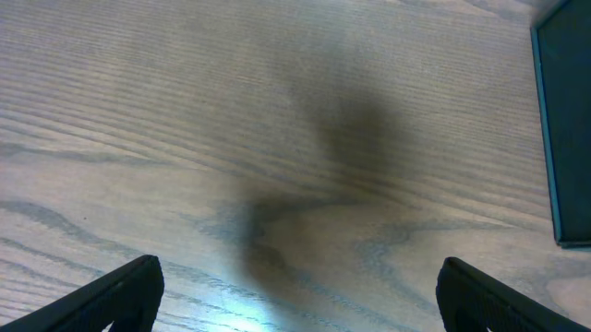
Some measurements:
Prompt: Depth to point 66,254, please. Answer in a sentence.
Response: The range from the camera to point 66,254 is 204 mm.

Prompt: Which one is more in the foreground, point 513,295 or point 355,121? Answer in a sentence.
Response: Of the two, point 513,295 and point 355,121, the one nearest the camera is point 513,295.

Prompt: Work out how far point 66,254 is from point 208,124. Answer in a sentence.
Response: The distance separating point 66,254 and point 208,124 is roughly 131 mm.

Prompt: What's the camera's distance to point 221,53? Answer in a sentence.
Response: The distance between the lens and point 221,53 is 246 mm.

Prompt: What distance is there between point 221,53 and point 513,295? Answer in a sentence.
Response: The actual distance between point 221,53 and point 513,295 is close to 244 mm.

Prompt: Estimate how far point 530,281 lies from point 307,279 in the physical scene. Answer in a sentence.
Response: Measured point to point, point 307,279 and point 530,281 are 150 mm apart.

Prompt: Depth of point 307,279 from the viewer? Answer in a sentence.
Response: The estimated depth of point 307,279 from the camera is 200 mm.

